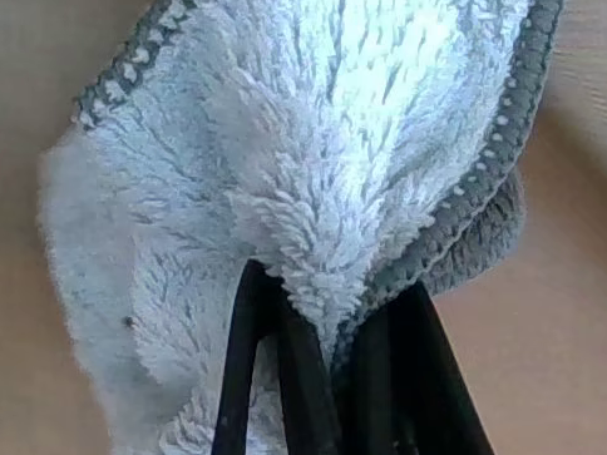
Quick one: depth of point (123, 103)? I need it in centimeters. 11.3 centimetres.
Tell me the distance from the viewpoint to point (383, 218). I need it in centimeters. 10.2 centimetres.
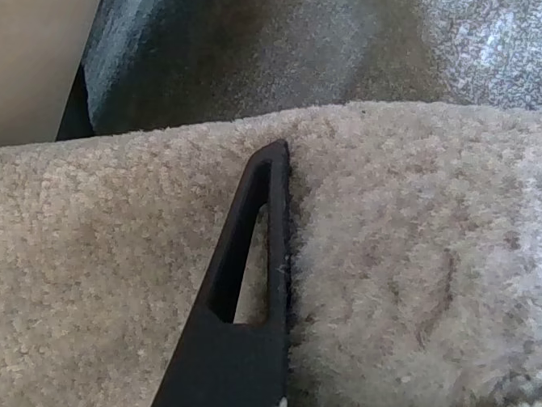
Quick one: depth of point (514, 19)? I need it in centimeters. 25.6 centimetres.
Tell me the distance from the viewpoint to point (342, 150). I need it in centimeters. 12.5 centimetres.
